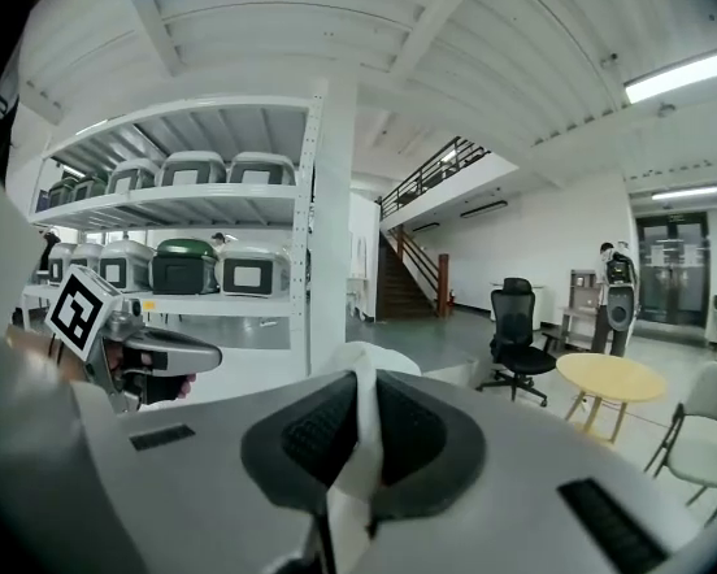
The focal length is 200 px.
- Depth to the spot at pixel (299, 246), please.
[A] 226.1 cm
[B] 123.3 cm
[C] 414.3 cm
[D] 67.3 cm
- [D] 67.3 cm
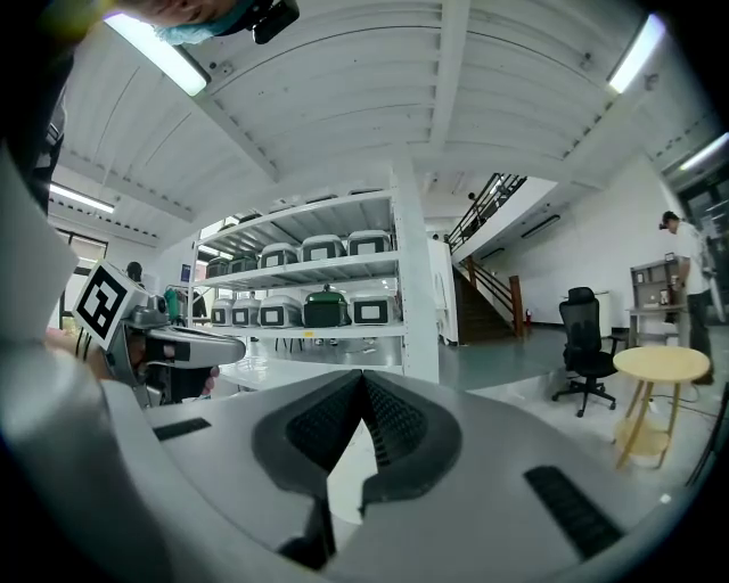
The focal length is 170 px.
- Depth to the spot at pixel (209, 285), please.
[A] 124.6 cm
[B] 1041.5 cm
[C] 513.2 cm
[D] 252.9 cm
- [A] 124.6 cm
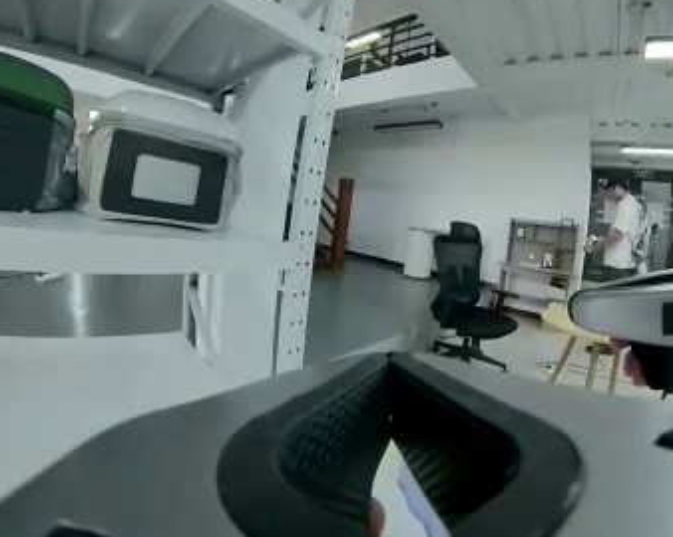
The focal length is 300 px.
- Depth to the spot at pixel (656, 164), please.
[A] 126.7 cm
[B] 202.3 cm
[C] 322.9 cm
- [C] 322.9 cm
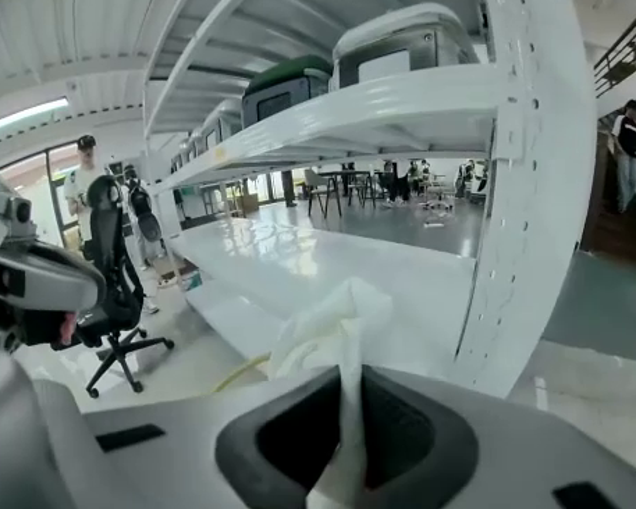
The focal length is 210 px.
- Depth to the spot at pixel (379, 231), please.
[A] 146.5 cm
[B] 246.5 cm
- [B] 246.5 cm
